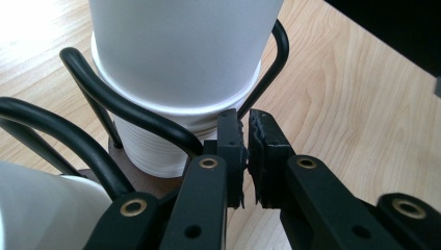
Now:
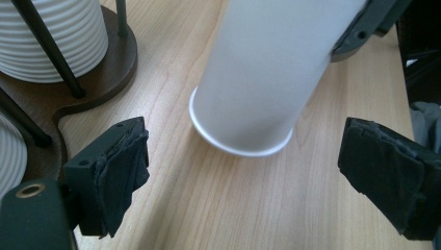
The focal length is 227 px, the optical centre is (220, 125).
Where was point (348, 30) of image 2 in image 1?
moved
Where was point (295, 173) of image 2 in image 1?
out of view
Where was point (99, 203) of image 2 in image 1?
on the gripper
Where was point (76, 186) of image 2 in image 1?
on the gripper
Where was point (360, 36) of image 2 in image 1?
moved
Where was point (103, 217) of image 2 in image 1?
on the gripper
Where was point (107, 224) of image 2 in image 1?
on the gripper
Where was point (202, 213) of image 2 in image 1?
out of view
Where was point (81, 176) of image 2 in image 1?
on the gripper
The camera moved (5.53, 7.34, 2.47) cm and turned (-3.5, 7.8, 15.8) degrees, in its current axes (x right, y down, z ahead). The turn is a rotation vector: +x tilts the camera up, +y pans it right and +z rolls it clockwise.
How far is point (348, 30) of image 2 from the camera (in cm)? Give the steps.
Same point in image 1: it moved, so can't triangulate
Depth by eye ≈ 9.7 cm
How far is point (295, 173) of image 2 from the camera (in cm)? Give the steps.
Same point in image 1: out of view, so can't triangulate
Depth by eye ≈ 18.1 cm
